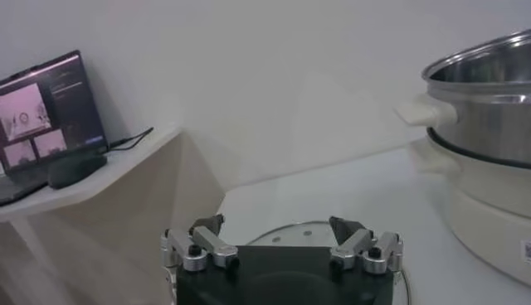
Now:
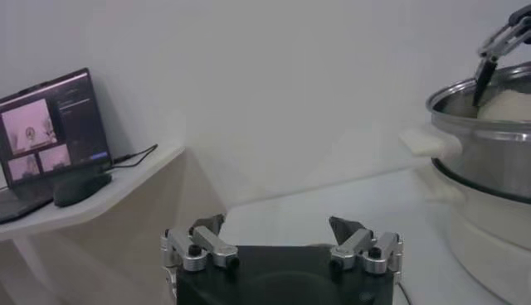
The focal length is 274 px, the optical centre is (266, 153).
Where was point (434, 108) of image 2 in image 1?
[430, 77]
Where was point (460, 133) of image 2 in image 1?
[456, 100]
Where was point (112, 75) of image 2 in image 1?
[104, 57]
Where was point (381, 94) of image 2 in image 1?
[378, 71]
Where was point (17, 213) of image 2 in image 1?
[12, 196]
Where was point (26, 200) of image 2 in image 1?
[22, 184]
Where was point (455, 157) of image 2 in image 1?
[449, 126]
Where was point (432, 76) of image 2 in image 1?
[431, 51]
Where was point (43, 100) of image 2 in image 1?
[35, 85]
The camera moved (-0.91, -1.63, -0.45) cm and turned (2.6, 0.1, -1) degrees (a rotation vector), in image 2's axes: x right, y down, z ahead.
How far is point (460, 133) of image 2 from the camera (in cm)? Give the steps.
In image 1: (456, 100)
Lens distortion: small
Without the rotation = (456, 100) rotated by (-2.6, -0.1, 1) degrees = (455, 116)
Disparity in y = 116 - 133 = -17 px
Pixels from centre = 116 - 153 = -37 px
Depth = (focal length * move down - pixels from centre * move ahead) / disparity = (274 * (-1.63) - (-37) * (-0.45)) / (-17) = (-446.62 - 16.65) / (-17) = -463.27 / (-17) = 27.3 cm
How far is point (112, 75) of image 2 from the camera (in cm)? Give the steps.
In image 1: (104, 57)
Lens distortion: small
Without the rotation = (104, 57) rotated by (-2.6, -0.1, 1) degrees = (107, 68)
Disparity in y = 68 - 75 = -7 px, too small to triangulate
Estimated depth: about 68.4 cm
